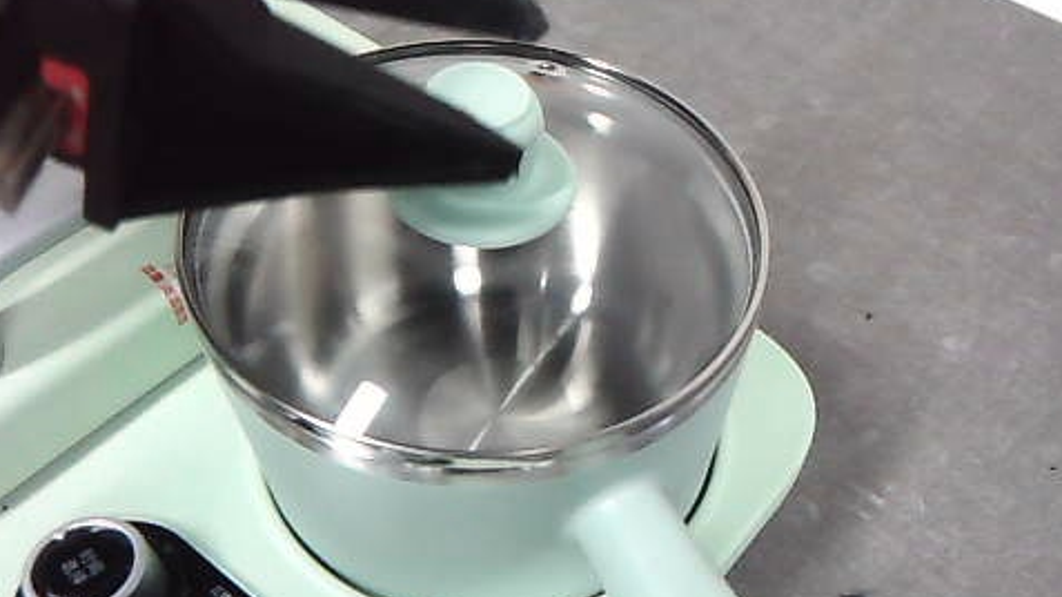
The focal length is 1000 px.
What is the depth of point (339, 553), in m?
0.29
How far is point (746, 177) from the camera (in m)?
0.29
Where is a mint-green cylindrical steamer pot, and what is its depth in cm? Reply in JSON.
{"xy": [551, 475], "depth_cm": 24.0}
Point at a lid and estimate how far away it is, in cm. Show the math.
Pixel: (379, 335)
Edge pixels: (181, 255), (764, 255)
Size in pixels = 764 - 181 = 583 px
Actual size ~ 15.2 cm
Depth = focal length * actual size / size in pixels = 1000 * 15.2 / 583 = 26.1 cm
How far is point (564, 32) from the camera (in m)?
0.57
